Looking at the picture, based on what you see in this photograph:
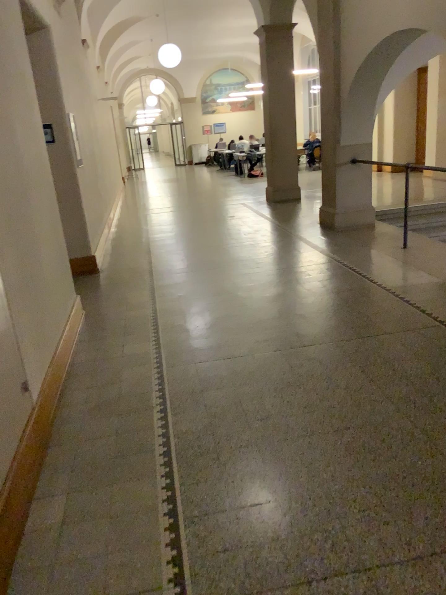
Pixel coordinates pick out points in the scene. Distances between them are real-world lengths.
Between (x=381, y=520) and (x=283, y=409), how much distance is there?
2.92ft

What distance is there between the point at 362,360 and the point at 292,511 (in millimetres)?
1419

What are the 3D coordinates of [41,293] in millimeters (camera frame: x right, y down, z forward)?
(-1102, 12, 3010)

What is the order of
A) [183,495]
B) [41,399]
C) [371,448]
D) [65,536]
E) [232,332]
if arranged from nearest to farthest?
1. [65,536]
2. [183,495]
3. [371,448]
4. [41,399]
5. [232,332]

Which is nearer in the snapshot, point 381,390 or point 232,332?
point 381,390

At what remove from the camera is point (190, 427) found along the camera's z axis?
8.59 ft

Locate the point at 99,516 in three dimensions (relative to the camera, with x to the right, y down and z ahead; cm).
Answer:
(-51, 94, 206)

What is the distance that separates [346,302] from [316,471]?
2.22m

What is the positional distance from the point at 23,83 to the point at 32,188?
0.59 meters

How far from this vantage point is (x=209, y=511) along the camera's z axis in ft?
6.63

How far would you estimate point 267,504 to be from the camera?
203 centimetres

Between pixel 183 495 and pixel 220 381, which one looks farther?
pixel 220 381

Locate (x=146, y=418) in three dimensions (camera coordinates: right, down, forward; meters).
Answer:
(-0.42, 0.71, 2.76)

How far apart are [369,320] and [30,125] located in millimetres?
2704

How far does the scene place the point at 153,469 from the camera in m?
2.32

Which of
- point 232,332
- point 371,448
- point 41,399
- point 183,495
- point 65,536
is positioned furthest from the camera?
point 232,332

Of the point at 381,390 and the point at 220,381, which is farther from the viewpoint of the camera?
the point at 220,381

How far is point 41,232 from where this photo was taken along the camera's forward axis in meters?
3.22

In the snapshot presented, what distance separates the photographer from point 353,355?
10.7ft

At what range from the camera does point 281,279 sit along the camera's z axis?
498 cm

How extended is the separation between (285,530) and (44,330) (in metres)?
1.86

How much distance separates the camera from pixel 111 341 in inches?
151

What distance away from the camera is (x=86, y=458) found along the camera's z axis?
8.03 ft
